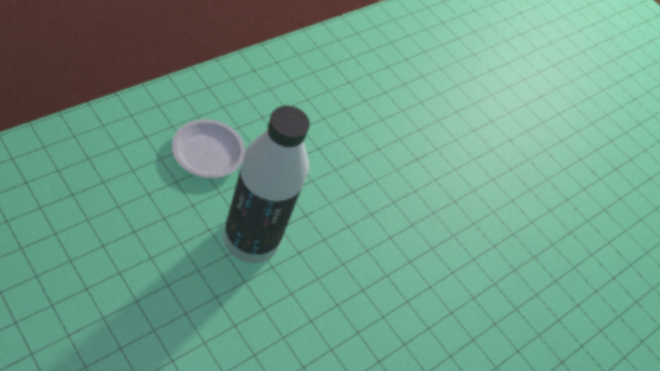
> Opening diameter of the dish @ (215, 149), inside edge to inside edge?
6.1 cm
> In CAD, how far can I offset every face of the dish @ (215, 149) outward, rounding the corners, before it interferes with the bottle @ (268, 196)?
3.7 cm
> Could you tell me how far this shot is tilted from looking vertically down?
38°
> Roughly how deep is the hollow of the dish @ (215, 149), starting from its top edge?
0.8 cm
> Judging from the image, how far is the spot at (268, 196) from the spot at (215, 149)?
15.9 cm
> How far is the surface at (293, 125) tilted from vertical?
90°
